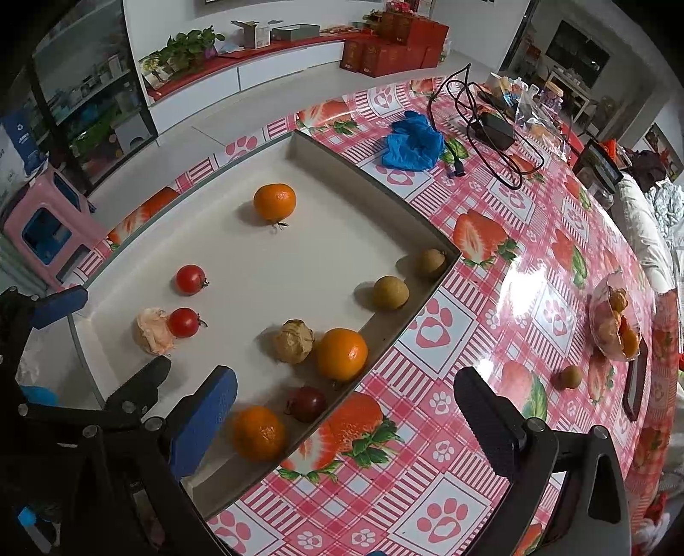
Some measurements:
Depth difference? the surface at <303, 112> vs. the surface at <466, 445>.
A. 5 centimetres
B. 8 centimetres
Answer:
B.
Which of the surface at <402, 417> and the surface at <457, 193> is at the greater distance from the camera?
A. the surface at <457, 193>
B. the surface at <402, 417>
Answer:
A.
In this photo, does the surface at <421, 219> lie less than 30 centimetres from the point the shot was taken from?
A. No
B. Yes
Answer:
B.
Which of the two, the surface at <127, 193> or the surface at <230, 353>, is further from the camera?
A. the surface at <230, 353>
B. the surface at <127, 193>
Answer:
B.
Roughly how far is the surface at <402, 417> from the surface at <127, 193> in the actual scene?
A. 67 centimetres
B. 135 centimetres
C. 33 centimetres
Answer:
B.
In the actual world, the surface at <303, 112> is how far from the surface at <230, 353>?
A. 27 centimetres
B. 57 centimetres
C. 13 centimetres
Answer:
A.
